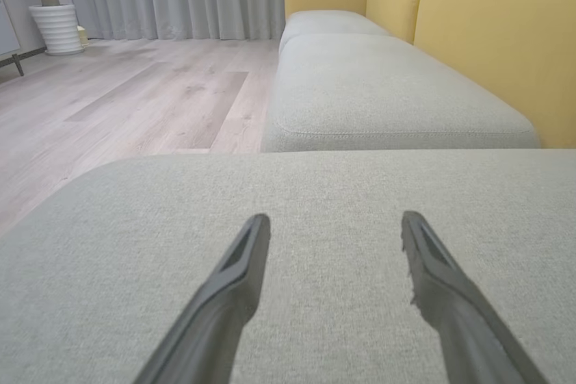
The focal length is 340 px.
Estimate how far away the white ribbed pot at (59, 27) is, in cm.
255.5
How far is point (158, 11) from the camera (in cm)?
331.3
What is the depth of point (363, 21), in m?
2.012
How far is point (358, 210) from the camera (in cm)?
32.6
